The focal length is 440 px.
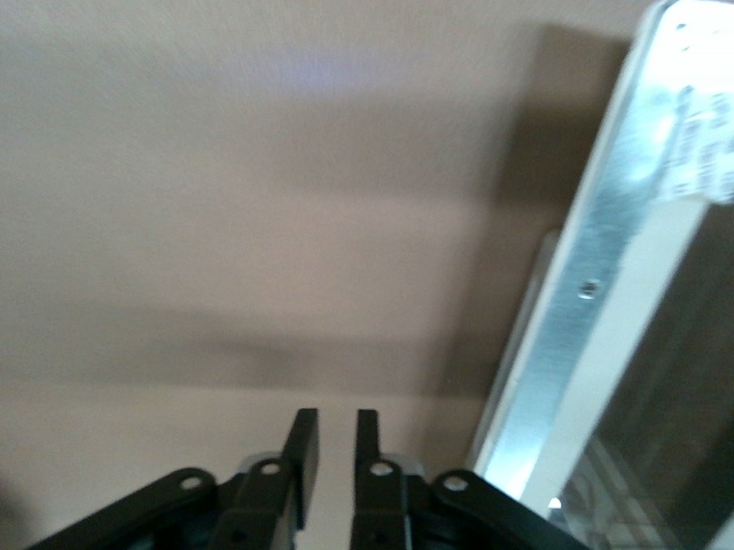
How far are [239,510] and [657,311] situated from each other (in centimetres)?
20.2

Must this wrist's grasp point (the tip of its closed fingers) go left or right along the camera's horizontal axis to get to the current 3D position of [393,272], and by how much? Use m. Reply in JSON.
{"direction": "right", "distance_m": 0.019}

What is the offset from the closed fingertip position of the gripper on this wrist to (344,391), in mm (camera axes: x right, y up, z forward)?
(-3, -2, 56)

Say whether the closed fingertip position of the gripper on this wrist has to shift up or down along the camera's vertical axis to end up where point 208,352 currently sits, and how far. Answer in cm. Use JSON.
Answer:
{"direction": "up", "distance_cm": 1.9}

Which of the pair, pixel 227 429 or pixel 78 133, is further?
pixel 227 429

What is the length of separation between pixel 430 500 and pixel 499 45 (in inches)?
5.70

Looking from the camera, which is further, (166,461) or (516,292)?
(166,461)

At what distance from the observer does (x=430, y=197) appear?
173 millimetres

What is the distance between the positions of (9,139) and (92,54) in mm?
44

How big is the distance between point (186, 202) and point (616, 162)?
148 millimetres

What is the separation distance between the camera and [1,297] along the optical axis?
0.177m

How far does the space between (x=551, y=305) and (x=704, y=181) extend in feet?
0.198

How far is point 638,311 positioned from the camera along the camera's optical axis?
158mm

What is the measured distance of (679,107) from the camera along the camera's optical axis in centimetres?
12.6

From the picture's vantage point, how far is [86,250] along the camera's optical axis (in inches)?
6.75

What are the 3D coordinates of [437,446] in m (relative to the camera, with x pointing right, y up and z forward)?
(0.034, -0.090, 0.231)

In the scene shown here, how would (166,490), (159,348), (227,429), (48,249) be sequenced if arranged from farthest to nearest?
(227,429), (159,348), (48,249), (166,490)

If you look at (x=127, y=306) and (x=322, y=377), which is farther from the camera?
(x=322, y=377)

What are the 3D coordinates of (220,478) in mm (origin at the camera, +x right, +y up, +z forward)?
(-79, -106, 229)

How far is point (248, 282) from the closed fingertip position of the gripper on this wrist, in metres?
0.071

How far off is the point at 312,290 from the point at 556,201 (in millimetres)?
107

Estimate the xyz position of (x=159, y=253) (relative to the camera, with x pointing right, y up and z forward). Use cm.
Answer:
(-8.4, 0.9, 17.4)

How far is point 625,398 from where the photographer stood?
227mm

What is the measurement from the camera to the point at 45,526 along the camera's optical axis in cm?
23.4

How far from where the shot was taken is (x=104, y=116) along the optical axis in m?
0.152

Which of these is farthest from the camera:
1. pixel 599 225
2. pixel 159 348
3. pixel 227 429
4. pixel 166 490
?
pixel 227 429

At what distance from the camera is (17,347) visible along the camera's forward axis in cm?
18.7
